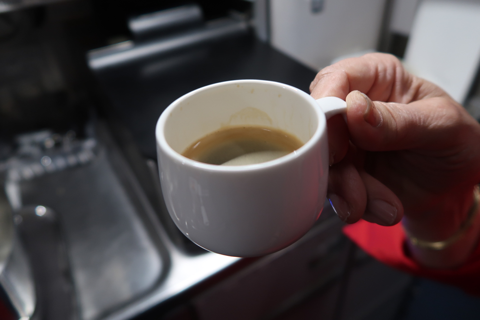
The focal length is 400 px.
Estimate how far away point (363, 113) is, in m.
0.172
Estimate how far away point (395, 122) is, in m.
0.184
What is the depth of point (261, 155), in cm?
19.2
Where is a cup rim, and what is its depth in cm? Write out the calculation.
Location: (246, 167)
Edge pixels: (156, 136), (325, 125)
Size in the image = √((325 - 156)² + (136 - 125)²) = 169 px
True size ≈ 6.3 cm
Distance from the camera = focal length · true size / size in the image = 400 · 6.3 / 169 = 14.9 cm
